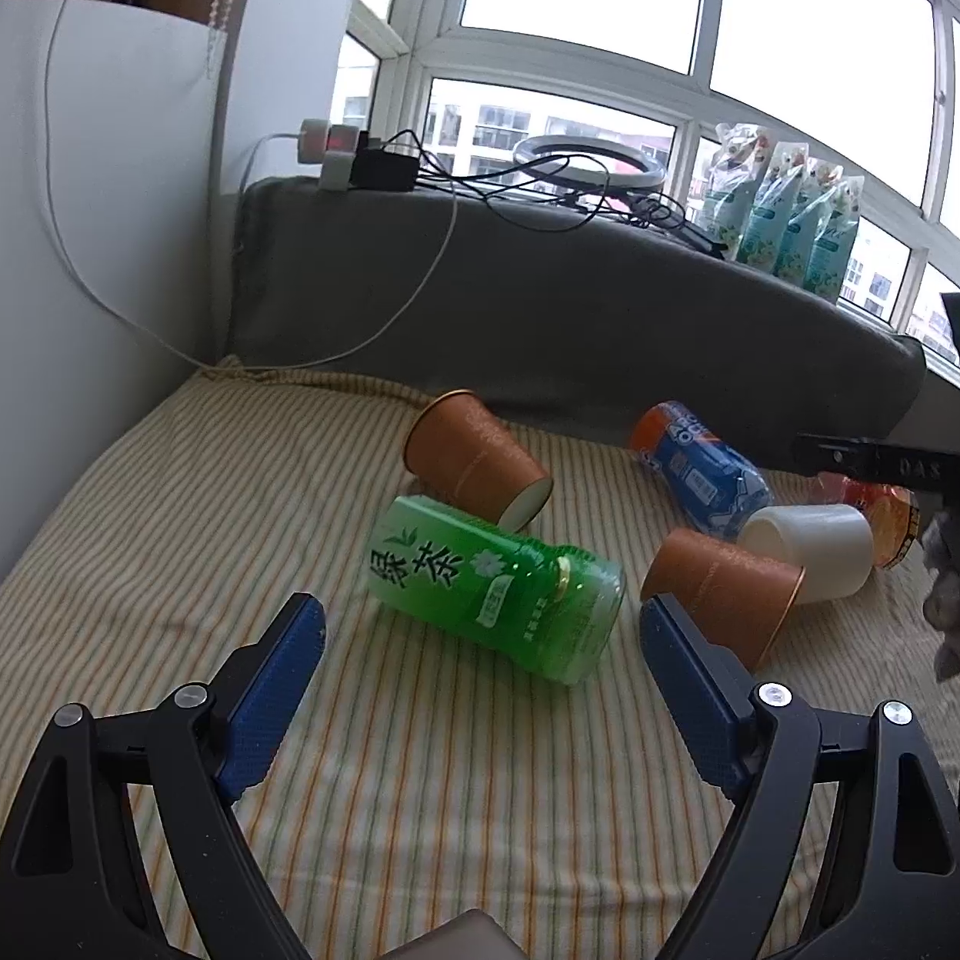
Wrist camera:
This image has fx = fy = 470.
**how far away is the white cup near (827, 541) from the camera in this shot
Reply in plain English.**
Seen from the camera, the white cup near (827, 541) lies at a depth of 24.5cm.

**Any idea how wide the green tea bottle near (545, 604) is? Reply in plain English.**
The physical width of the green tea bottle near (545, 604) comes out to 5.2cm.

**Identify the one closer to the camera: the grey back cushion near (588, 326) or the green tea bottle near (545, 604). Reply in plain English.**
Of the grey back cushion near (588, 326) and the green tea bottle near (545, 604), the lower depth value goes to the green tea bottle.

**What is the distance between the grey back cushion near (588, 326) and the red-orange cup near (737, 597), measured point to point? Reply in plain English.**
From the grey back cushion near (588, 326) to the red-orange cup near (737, 597) it is 29.4cm.

